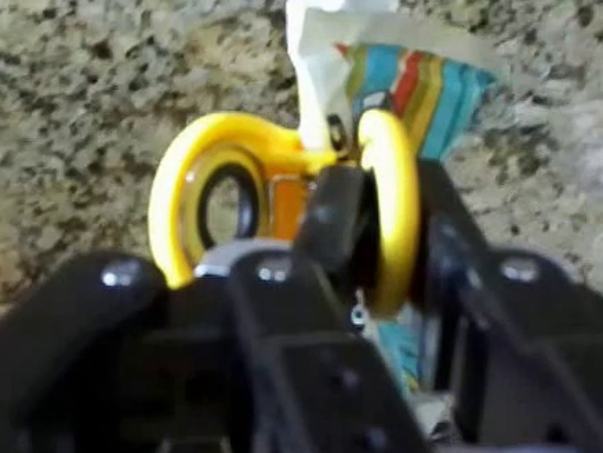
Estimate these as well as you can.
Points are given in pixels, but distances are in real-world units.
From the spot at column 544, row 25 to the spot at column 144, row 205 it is 19.0 cm.
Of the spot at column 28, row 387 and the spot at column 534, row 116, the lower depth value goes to the spot at column 28, row 387.
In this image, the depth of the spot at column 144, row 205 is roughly 46.3 cm.
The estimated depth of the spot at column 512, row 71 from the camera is 42.5 cm.
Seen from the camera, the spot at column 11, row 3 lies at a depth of 39.0 cm.
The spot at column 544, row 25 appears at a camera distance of 41.2 cm.
